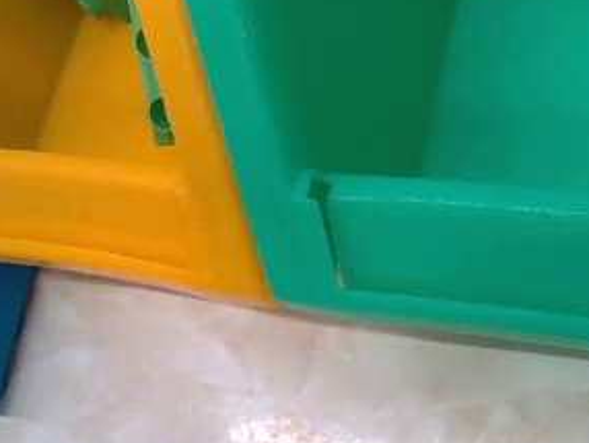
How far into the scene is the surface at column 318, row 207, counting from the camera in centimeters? 13.5
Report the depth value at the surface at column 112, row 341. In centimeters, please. 21.4
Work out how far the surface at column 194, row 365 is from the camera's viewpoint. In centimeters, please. 19.9
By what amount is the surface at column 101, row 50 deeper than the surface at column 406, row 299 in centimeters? 10.7
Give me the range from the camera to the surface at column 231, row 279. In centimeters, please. 15.8
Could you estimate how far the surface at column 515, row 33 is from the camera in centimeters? 17.8
